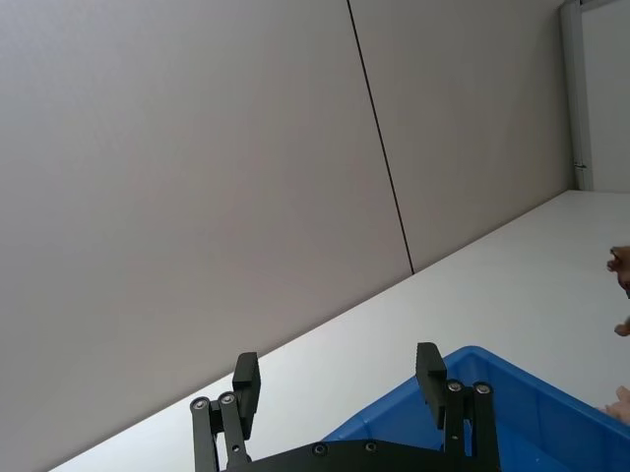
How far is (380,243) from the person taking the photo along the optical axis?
0.607 meters

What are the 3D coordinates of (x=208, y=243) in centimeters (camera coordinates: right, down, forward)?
(-13.7, 1.7, 48.8)

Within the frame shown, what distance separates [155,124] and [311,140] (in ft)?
0.655

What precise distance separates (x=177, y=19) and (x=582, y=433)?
1.771ft

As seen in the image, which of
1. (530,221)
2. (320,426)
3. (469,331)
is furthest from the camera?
(530,221)

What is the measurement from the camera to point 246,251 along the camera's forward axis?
1.682 feet

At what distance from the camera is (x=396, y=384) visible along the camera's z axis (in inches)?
16.63

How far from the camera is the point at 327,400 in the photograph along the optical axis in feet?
1.392

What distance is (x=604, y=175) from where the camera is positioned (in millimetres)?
731

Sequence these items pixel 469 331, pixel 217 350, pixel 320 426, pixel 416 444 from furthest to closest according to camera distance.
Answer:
pixel 217 350 → pixel 469 331 → pixel 320 426 → pixel 416 444

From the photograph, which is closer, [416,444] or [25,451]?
[416,444]

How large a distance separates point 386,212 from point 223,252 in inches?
10.09

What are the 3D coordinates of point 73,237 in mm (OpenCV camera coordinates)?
(-265, 8, 419)

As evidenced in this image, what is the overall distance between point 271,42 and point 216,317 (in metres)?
0.360

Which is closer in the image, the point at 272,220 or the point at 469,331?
the point at 469,331

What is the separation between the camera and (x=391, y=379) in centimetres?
43.2

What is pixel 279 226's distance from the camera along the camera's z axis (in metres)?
0.529

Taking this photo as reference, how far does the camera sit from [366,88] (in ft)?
1.834

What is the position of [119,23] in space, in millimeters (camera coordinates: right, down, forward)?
(-214, -225, 416)

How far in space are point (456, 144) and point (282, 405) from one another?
0.485 meters

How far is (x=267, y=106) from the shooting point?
500 millimetres

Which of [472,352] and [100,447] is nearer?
[472,352]

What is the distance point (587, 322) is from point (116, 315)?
0.539m
